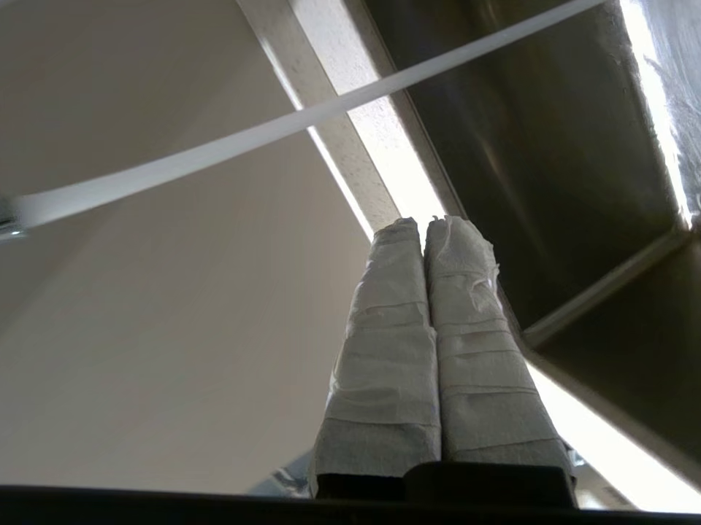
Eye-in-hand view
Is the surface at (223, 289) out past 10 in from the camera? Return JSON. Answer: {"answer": true}
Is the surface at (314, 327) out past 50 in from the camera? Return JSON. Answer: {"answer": false}
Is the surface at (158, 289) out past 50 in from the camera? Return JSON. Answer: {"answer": false}
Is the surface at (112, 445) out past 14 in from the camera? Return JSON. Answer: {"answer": true}
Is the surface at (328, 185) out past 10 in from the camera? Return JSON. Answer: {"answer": true}
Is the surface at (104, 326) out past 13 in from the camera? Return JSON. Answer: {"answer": true}
